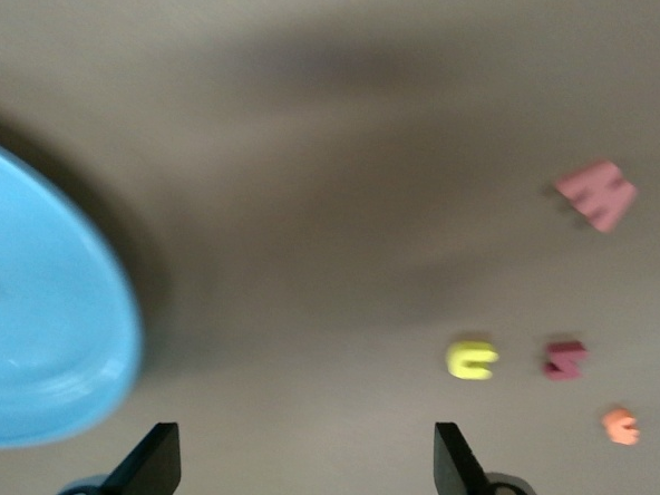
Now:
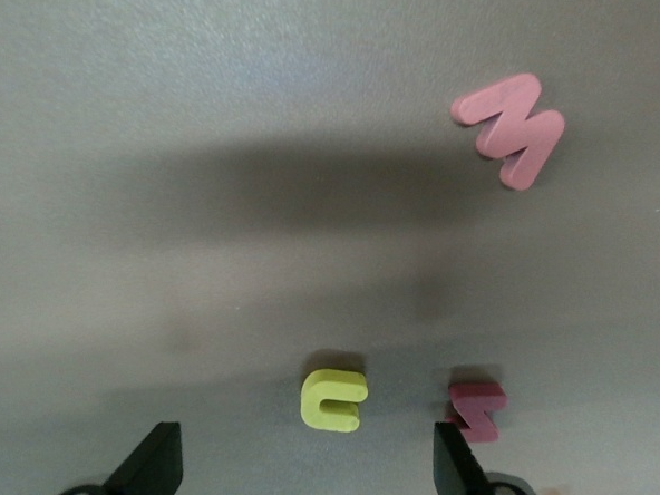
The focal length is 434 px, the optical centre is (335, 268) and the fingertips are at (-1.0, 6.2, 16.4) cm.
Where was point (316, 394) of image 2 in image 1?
[459, 358]
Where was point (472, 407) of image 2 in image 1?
[562, 358]
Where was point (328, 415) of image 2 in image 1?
[468, 369]
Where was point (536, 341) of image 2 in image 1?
[609, 315]
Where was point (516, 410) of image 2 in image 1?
[593, 358]
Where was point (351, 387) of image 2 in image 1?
[484, 353]
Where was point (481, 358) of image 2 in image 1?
[569, 327]
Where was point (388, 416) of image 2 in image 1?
[506, 366]
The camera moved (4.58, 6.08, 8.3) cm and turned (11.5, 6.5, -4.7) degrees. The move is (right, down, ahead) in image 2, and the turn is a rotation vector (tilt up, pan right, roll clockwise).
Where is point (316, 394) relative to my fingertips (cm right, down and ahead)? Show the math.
Match in image 1: (459, 358)
Lens distortion: small
With the camera's turn undone = (459, 358) rotated by (-11.5, -6.5, 4.7) degrees = (402, 459)
Shift in x = 402 - 316 = 86 px
Pixels from centre = 402 - 335 = 67 px
Depth = (focal length × move right - pixels from centre × move ahead) / shift = (434 × 4.58 - 67 × 8.3) / 86 = (1987.72 - 556.1) / 86 = 1431.62 / 86 = 16.6 cm
Right of the camera = (x - centre x) × depth / focal length = (316 - 335) × 16.6 / 434 = -0.7 cm
Down from the camera = (y - centre y) × depth / focal length = (394 - 268) × 16.6 / 434 = 4.8 cm
From the fingertips = (right, down, depth) - fingertips = (-0.7, 4.8, 16.6) - (-1.0, 6.2, 16.4) = (0.3, -1.4, 0.2) cm
Would closing now pinch that exact spot? maybe
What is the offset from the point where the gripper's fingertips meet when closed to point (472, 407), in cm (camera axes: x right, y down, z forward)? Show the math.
Match in image 1: (562, 358)
Lens distortion: small
With the camera's turn undone = (562, 358) rotated by (-11.5, -6.5, 4.7) degrees = (504, 464)
Shift in y = 464 - 407 = 57 px
Pixels from centre = 464 - 268 = 196 px
Depth = (focal length × move down - pixels from centre × move ahead) / shift = (434 × 6.08 - 196 × 8.3) / 57 = (2638.72 - 1626.8) / 57 = 1011.92 / 57 = 17.8 cm
Right of the camera = (x - centre x) × depth / focal length = (472 - 335) × 17.8 / 434 = 5.6 cm
Down from the camera = (y - centre y) × depth / focal length = (407 - 268) × 17.8 / 434 = 5.7 cm
From the fingertips = (right, down, depth) - fingertips = (5.6, 5.7, 17.8) - (-1.0, 6.2, 16.4) = (6.6, -0.5, 1.4) cm
Would closing now pinch that exact spot? no
